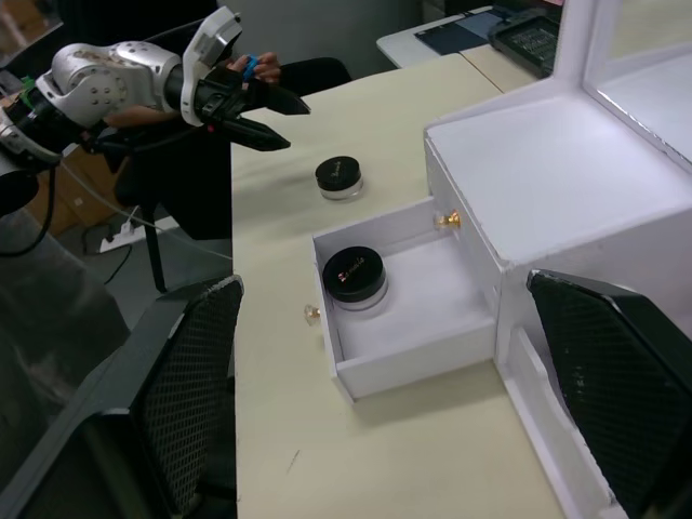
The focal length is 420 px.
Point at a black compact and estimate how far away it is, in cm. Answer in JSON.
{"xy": [354, 276], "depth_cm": 35.9}
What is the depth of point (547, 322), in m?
0.098
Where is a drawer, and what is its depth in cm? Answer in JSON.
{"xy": [443, 305], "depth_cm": 35.5}
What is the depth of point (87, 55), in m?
0.381
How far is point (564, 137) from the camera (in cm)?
30.1
